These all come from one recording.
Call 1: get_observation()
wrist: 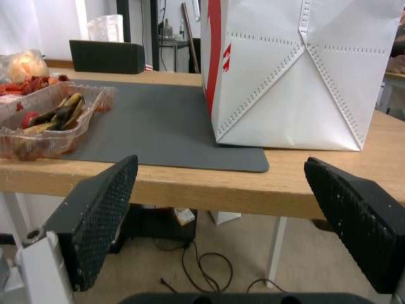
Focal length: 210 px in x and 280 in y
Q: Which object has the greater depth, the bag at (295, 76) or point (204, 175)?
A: the bag at (295, 76)
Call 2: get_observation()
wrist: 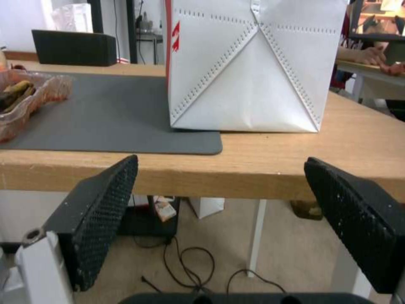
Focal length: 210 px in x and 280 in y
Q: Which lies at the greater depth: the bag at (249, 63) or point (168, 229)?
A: point (168, 229)
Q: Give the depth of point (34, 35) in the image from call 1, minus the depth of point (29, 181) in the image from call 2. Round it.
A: 24 in
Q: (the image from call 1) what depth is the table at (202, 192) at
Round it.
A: 7 in
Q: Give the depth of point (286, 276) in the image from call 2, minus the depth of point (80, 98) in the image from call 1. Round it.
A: 29 in
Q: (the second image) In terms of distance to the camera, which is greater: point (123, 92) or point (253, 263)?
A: point (253, 263)
